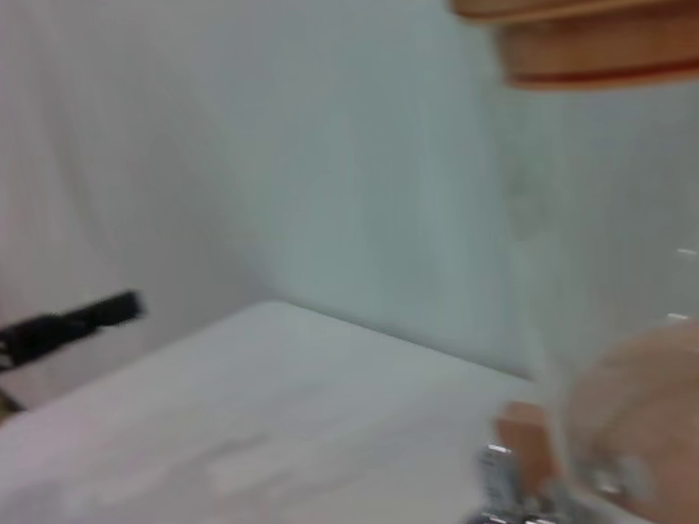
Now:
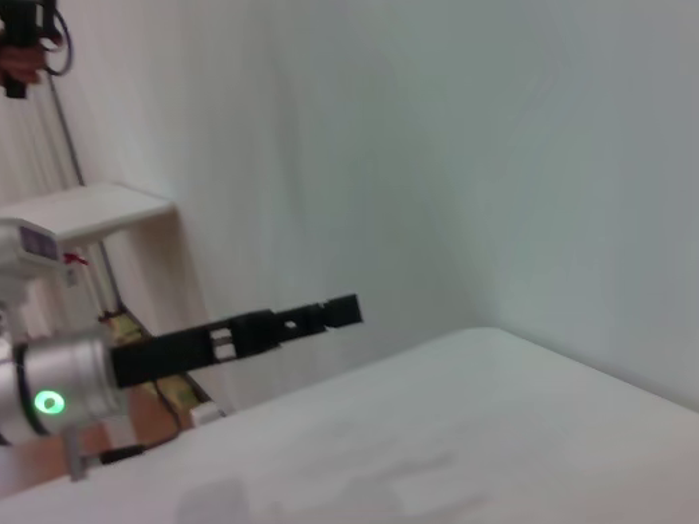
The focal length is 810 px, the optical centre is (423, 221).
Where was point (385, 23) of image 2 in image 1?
[139, 16]
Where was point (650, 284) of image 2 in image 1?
[396, 247]
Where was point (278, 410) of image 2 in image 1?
[61, 407]
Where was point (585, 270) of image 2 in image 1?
[345, 239]
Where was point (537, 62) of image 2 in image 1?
[279, 53]
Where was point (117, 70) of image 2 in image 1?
out of view
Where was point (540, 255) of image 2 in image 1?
[306, 230]
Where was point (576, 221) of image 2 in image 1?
[331, 197]
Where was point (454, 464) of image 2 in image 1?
[230, 430]
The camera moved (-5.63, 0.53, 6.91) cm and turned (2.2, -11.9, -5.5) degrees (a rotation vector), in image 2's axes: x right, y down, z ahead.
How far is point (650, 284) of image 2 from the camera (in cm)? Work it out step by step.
In image 1: (396, 247)
Lens distortion: small
Without the rotation = (396, 247) rotated by (-2.2, 11.9, 5.5) degrees = (562, 284)
Shift in x = 562 - 650 = -88 px
Pixels from centre = 562 - 423 = 139 px
Depth = (focal length * move right - pixels from centre * move ahead) / shift = (810 * (-5.63) - 139 * 6.91) / (-88) = (-4560.3 - 960.49) / (-88) = -5520.79 / (-88) = 62.7 cm
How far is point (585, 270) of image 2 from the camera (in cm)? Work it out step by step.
In image 1: (345, 239)
Lens distortion: small
Without the rotation = (345, 239) rotated by (-2.2, 11.9, 5.5) degrees = (511, 271)
Shift in x = 511 - 585 = -74 px
Pixels from centre = 511 - 423 = 88 px
Depth = (focal length * move right - pixels from centre * move ahead) / shift = (810 * (-5.63) - 88 * 6.91) / (-74) = (-4560.3 - 608.08) / (-74) = -5168.38 / (-74) = 69.8 cm
